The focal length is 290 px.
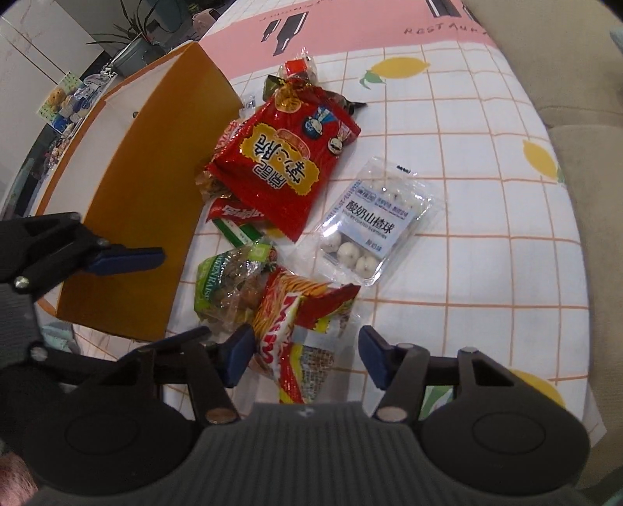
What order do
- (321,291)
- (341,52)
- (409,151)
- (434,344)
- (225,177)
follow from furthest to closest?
(341,52), (409,151), (225,177), (434,344), (321,291)

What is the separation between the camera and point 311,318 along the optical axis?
147 mm

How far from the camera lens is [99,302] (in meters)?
0.182

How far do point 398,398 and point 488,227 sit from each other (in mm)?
167

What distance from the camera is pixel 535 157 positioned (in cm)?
17.6

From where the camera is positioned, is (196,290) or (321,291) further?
(196,290)

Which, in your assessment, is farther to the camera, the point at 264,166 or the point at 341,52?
the point at 341,52

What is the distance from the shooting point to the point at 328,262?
0.706 feet

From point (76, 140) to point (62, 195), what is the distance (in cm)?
8.1

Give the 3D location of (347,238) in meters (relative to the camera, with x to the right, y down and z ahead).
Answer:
(0.028, -0.017, 0.200)

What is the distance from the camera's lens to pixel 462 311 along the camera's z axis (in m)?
0.169

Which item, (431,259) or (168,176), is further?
(168,176)

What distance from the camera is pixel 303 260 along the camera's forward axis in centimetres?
22.3

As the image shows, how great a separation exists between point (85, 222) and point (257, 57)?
372 millimetres

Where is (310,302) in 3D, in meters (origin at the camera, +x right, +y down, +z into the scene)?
(0.002, 0.020, 0.143)

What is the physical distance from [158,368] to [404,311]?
0.151 m

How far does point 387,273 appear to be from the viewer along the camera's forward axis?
0.641ft

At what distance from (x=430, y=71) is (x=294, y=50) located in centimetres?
20.9

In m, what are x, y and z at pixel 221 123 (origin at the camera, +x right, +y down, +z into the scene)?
(-0.095, -0.155, 0.291)

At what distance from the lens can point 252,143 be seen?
19.2 cm

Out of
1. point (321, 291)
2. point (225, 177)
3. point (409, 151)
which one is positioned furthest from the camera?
point (409, 151)

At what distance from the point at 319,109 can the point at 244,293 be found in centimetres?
15.4

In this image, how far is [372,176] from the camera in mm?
215
